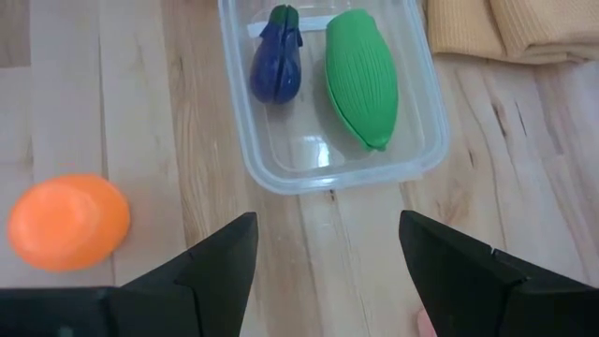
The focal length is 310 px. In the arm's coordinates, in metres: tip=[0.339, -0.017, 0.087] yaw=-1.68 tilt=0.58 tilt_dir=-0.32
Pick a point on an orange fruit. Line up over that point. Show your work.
Orange fruit: at (67, 223)
Spot straight below the gripper: (295, 228)
Gap right in the picture: about -0.120 m
Gap up in the picture: about 0.000 m
Picture right, in the arm's axes = (cos(yaw), sin(yaw)) = (cos(-1.68), sin(-1.68)) = (-0.109, -0.994)
Picture up, in the arm's axes = (-sin(yaw), cos(yaw)) = (0.994, -0.109)
Move = gap right * picture right + gap up * picture up = -0.120 * (-0.109, -0.994) + 0.000 * (0.994, -0.109) = (0.013, 0.119) m
New position = tip + move = (0.339, -0.017) + (0.013, 0.119) = (0.352, 0.102) m
Length of the move = sqrt(0.013^2 + 0.119^2) = 0.120 m
Lined up already (within 0.02 m)? 0.120 >= 0.02, so no
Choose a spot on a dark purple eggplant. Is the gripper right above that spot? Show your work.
Dark purple eggplant: at (277, 65)
Spot straight below the gripper: (295, 228)
Gap right in the picture: about -0.018 m
Gap up in the picture: about 0.099 m
Picture right, in the arm's axes = (cos(yaw), sin(yaw)) = (cos(-1.68), sin(-1.68)) = (-0.109, -0.994)
Picture up, in the arm's axes = (-sin(yaw), cos(yaw)) = (0.994, -0.109)
Move = gap right * picture right + gap up * picture up = -0.018 * (-0.109, -0.994) + 0.099 * (0.994, -0.109) = (0.100, 0.007) m
New position = tip + move = (0.339, -0.017) + (0.100, 0.007) = (0.439, -0.010) m
Length of the move = sqrt(0.100^2 + 0.007^2) = 0.100 m
Lined up (within 0.02 m)? 0.100 >= 0.02, so no
